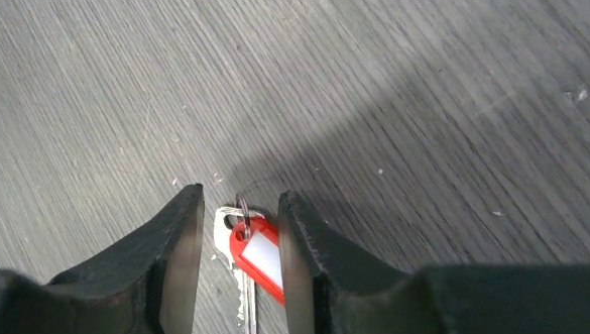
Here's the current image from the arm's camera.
Depth check: which is nearer the camera, the spot at (399, 98) or the spot at (129, 255)?
Answer:
the spot at (129, 255)
Depth check: which is nearer the camera, the spot at (333, 255) or the spot at (555, 251)?
Answer:
the spot at (333, 255)
Depth check: which is nearer the camera, the spot at (400, 305) or the spot at (402, 235)?
Answer:
the spot at (400, 305)
Along the viewing direction, how far away is the spot at (141, 1)? [metres]
Answer:
0.165 m
If you stretched a string from the spot at (402, 235) straight to the spot at (400, 305), how long would it be? [metres]
Answer:
0.100 m
Find the real distance, not the image one, between the spot at (333, 255) and the spot at (399, 98). [metres]
Answer:
0.060 m
Estimate the real-world distance between the spot at (555, 251) and the spot at (141, 1). [metres]
Answer:
0.161 m
